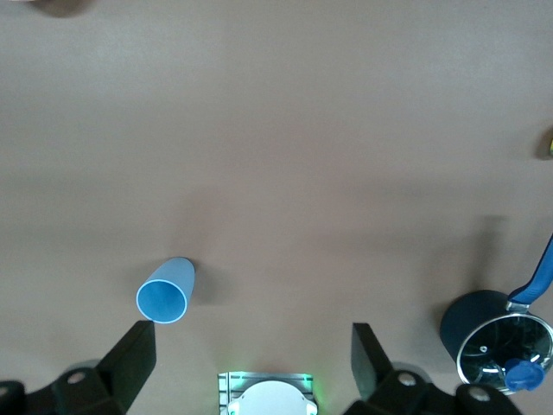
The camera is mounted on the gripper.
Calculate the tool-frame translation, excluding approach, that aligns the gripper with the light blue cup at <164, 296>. left by 179mm, down by 134mm
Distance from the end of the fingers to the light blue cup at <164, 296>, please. 449mm
